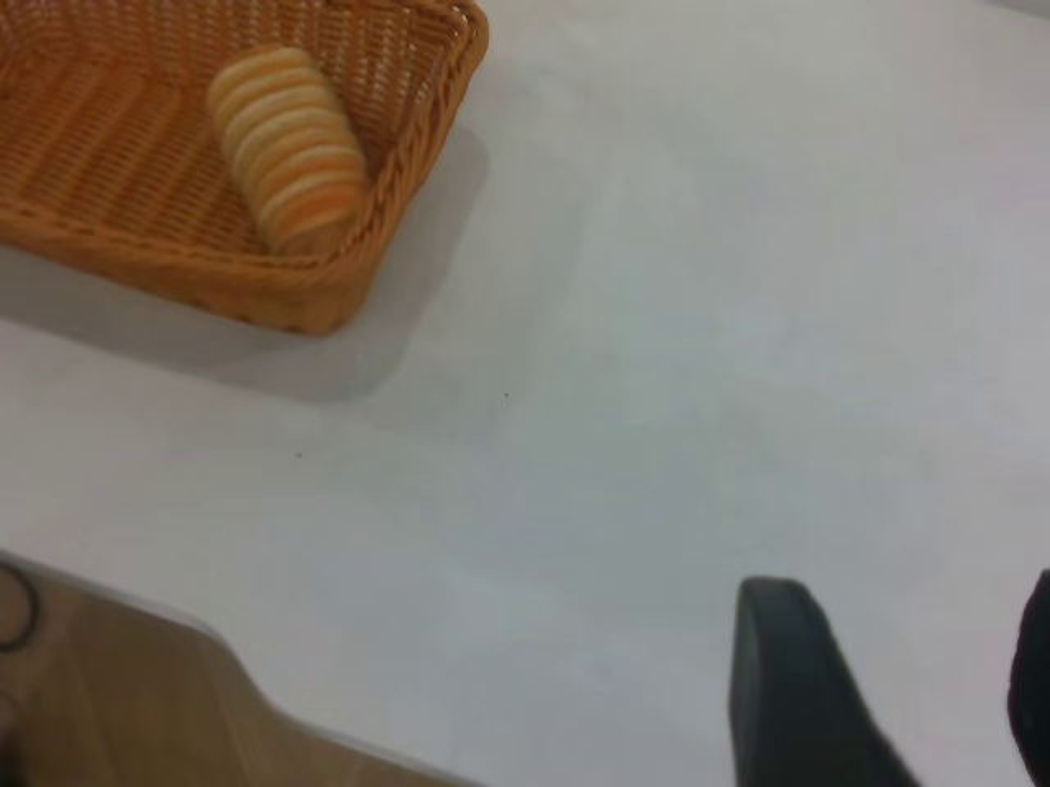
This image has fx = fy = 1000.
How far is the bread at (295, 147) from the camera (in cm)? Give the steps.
Physical size ≈ 6.5 cm
Opposite edges: (231, 179), (349, 121)
Apparent size = √((349 - 231)² + (179 - 121)²) = 131 px
Depth = focal length · physical size / apparent size = 1000 · 6.5 / 131 = 49.6 cm
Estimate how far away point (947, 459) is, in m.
0.491
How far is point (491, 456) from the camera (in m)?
0.471
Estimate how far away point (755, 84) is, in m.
0.615
